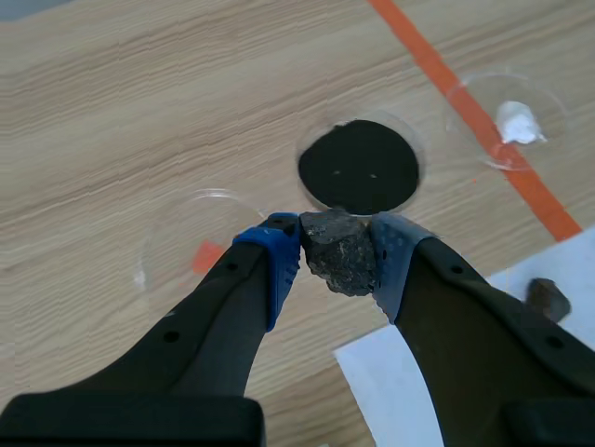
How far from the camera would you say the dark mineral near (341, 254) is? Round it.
Approximately 14 centimeters.
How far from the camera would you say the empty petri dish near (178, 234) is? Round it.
Approximately 24 centimeters.
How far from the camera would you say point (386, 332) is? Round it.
Approximately 21 centimeters.
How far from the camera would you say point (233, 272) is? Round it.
Approximately 10 centimeters.
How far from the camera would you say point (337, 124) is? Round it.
Approximately 27 centimeters.
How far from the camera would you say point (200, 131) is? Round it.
Approximately 27 centimeters.
